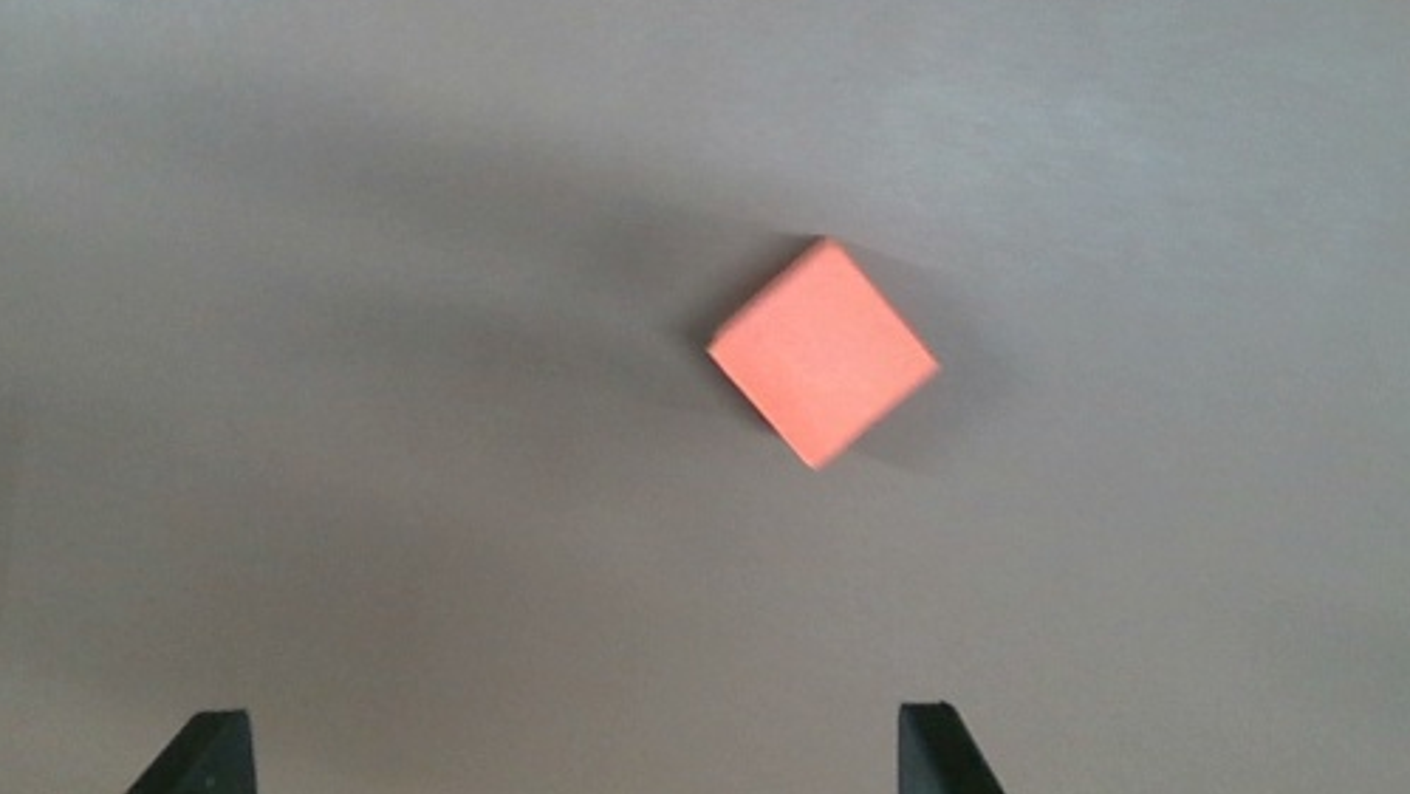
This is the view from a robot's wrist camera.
The width across the orange block located at x=823, y=354 works out to 6 cm.
The orange block located at x=823, y=354 appears at a camera distance of 41 cm.
